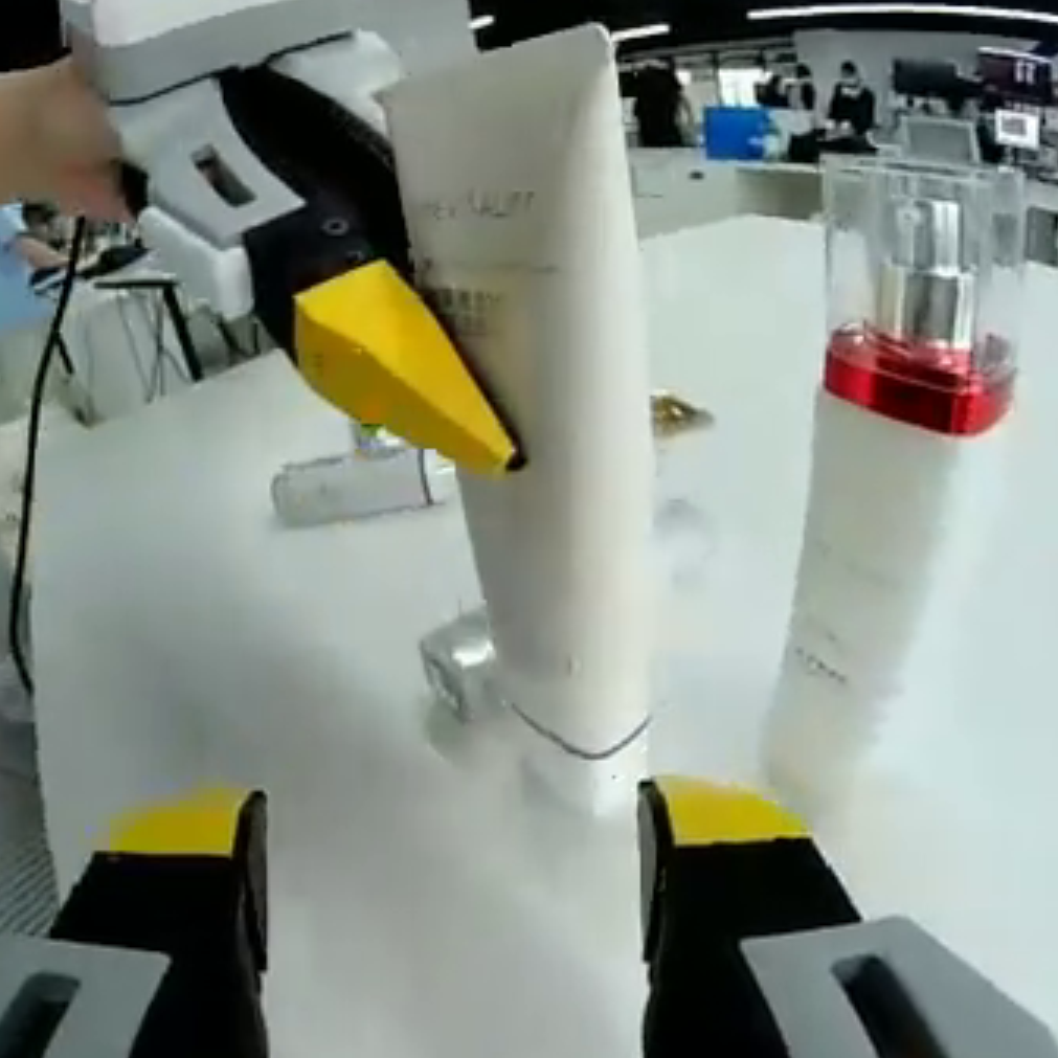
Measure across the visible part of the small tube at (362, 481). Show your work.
True size ≈ 8.8 cm
Endpoints: (271, 497), (431, 469)
Apparent size = √((431 − 271)² + (497 − 469)²) = 162 px
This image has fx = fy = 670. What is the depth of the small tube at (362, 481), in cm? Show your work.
Depth = focal length × true size ÷ apparent size = 670 × 8.8 ÷ 162 = 36.4 cm
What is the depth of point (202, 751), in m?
0.22
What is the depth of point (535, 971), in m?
0.14
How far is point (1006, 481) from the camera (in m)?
0.26
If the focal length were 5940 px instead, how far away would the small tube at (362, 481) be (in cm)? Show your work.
Depth = focal length × true size ÷ apparent size = 5940 × 8.8 ÷ 162 = 322.7 cm
